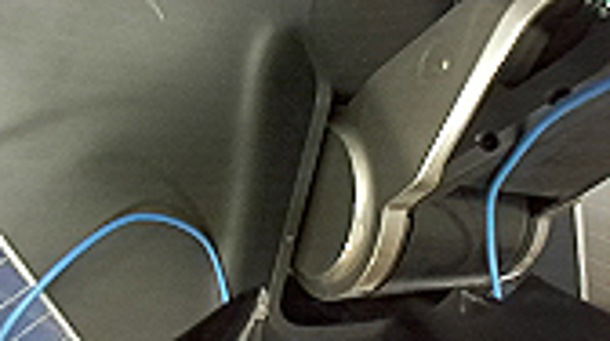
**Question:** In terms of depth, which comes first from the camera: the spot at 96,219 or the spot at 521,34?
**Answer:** The spot at 521,34.

